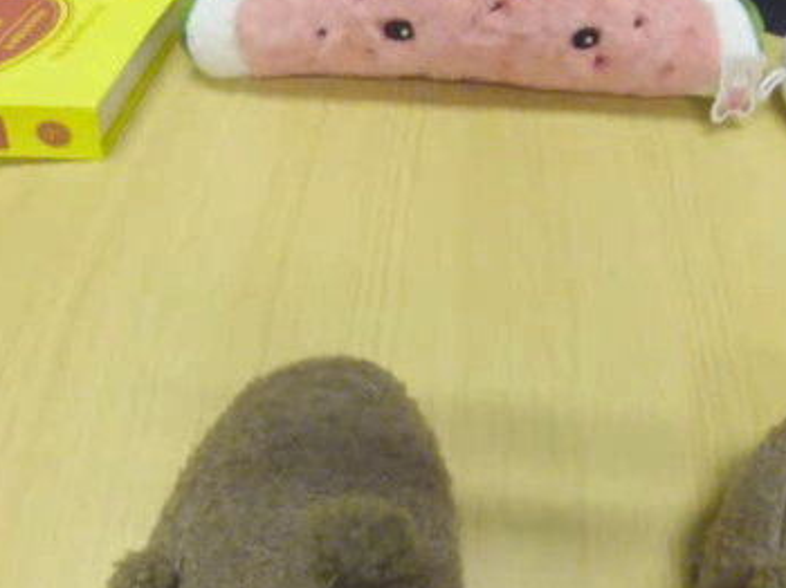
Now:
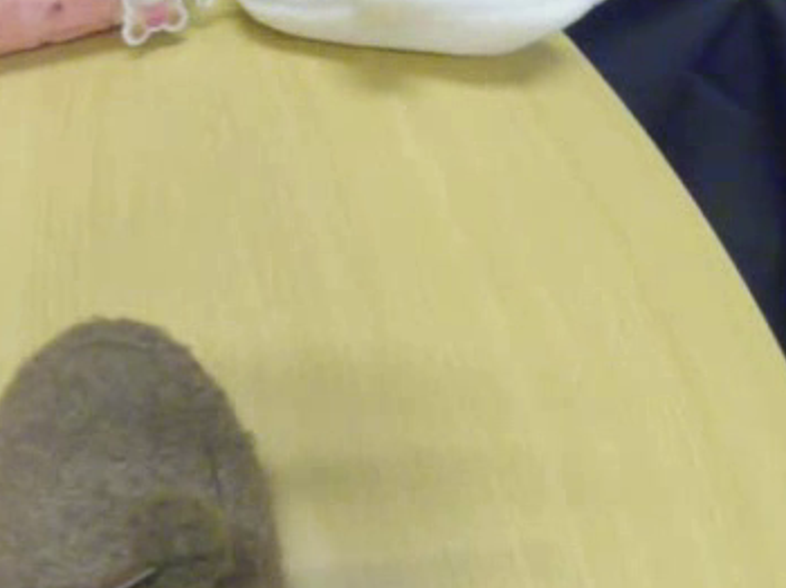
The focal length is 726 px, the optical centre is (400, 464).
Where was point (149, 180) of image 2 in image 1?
[775, 266]
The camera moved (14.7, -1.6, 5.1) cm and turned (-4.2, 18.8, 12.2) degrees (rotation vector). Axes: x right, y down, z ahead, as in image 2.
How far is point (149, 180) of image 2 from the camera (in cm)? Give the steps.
Match in image 1: (775, 266)
Lens distortion: too large to triangulate
Estimated depth ≈ 26.2 cm
